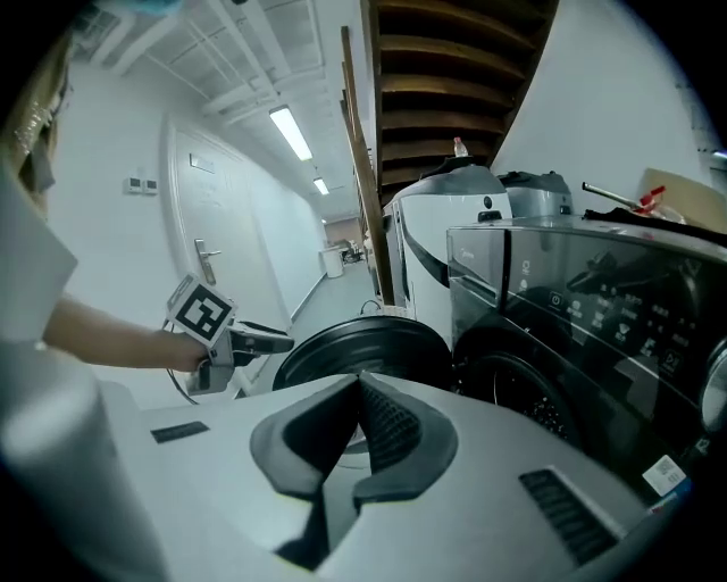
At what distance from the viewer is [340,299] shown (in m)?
2.615

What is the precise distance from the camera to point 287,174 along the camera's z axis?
2.837 metres

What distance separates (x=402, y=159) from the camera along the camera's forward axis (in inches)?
48.73

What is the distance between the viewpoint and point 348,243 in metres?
4.279

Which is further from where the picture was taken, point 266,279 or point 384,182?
point 266,279

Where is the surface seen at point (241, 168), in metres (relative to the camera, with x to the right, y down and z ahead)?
(-1.323, -1.317, 1.436)

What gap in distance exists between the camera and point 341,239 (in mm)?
4380

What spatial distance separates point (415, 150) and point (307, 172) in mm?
2788

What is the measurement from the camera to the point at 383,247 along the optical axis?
1.664 m

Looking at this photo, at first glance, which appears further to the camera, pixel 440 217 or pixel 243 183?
pixel 243 183

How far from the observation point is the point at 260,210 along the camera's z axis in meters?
1.838

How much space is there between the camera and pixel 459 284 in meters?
0.363

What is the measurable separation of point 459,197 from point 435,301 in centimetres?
44.8

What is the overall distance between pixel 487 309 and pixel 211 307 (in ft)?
1.352

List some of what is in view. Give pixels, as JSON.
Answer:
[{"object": "door", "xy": [358, 347]}]

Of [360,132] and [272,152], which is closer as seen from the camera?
[360,132]

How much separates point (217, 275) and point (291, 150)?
242.6cm

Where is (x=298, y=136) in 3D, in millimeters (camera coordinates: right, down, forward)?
(-750, -1797, 1580)
